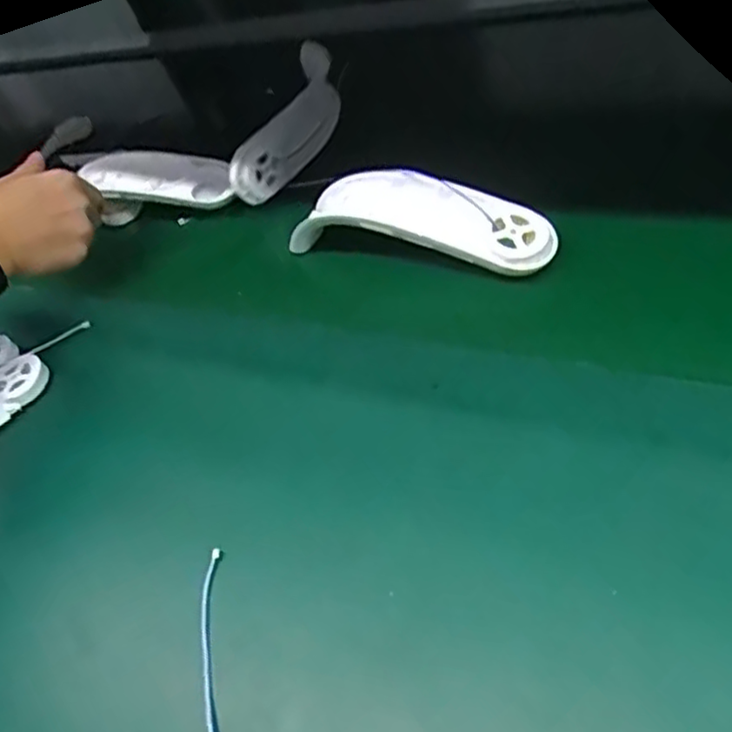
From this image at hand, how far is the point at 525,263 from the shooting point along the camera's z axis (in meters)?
0.45

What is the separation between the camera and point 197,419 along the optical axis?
1.614 feet

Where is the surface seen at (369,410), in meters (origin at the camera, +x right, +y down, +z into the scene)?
(0.002, 0.027, 0.423)

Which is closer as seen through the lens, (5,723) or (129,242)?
(5,723)

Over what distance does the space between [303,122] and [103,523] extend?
364 millimetres

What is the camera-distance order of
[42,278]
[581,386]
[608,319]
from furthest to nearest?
[42,278] > [608,319] > [581,386]

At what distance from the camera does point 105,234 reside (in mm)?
625

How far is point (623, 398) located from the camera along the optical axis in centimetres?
36.0

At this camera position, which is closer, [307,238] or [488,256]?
[488,256]

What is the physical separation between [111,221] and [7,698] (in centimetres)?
40.0

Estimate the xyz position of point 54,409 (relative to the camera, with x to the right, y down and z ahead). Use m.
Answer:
(-0.235, 0.033, 0.520)

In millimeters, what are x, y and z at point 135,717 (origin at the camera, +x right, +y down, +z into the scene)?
(-178, 271, 531)

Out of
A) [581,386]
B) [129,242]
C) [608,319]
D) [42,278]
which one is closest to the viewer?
[581,386]

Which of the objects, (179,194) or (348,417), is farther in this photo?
(179,194)

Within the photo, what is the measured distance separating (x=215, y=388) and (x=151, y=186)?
233mm

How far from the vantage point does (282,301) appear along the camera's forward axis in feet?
1.63

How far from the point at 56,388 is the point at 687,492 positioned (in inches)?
17.22

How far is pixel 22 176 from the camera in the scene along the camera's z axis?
24.53 inches

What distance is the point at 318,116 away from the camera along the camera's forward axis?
1.998 ft

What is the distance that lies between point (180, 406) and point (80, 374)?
0.10 meters

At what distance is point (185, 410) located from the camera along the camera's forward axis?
49.5 centimetres

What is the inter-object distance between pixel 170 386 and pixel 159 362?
0.067 ft

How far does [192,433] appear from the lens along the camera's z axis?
49.5 cm
